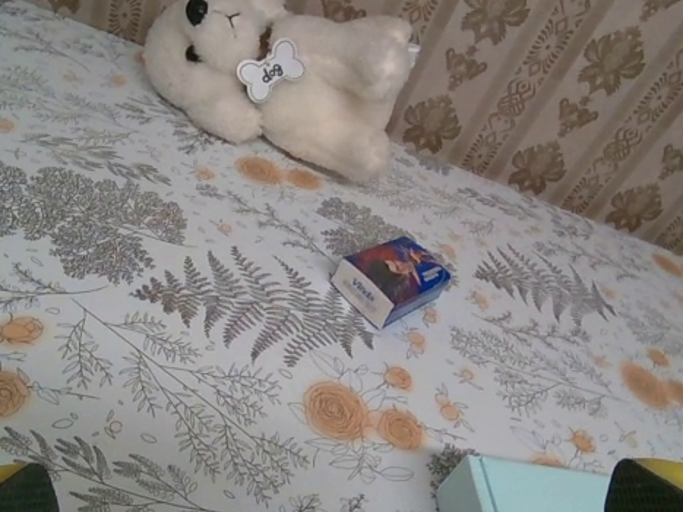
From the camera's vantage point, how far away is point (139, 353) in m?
0.30

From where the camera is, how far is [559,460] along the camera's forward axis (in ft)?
1.21

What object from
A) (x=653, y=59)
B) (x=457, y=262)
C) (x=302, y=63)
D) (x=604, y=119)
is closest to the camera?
(x=302, y=63)

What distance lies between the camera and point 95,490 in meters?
0.24

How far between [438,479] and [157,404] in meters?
0.16

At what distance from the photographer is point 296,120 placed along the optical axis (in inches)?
19.25

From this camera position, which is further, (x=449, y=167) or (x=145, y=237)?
(x=449, y=167)

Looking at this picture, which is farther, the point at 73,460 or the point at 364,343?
the point at 364,343

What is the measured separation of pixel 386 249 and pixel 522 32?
0.33 meters

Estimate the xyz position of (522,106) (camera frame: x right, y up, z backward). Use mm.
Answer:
(201, 166, -649)

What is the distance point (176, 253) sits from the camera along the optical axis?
0.37 meters

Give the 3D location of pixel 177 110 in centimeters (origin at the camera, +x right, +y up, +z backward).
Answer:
(-14.7, 13.0, -51.0)

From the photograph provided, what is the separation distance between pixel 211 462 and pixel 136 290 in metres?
0.12

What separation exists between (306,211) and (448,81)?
0.877ft

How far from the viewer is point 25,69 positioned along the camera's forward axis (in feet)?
1.53

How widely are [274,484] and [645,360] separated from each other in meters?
0.38

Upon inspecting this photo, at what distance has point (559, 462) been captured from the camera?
36.6 cm

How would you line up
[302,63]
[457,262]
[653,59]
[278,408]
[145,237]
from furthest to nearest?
[653,59]
[457,262]
[302,63]
[145,237]
[278,408]

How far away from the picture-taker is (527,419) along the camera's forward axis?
0.39 m

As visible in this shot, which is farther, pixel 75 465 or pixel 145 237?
pixel 145 237

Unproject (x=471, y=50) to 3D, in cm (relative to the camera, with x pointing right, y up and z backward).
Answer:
(13.7, 21.6, -61.4)

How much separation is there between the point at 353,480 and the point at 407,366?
3.97 inches

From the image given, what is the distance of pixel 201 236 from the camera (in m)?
0.40
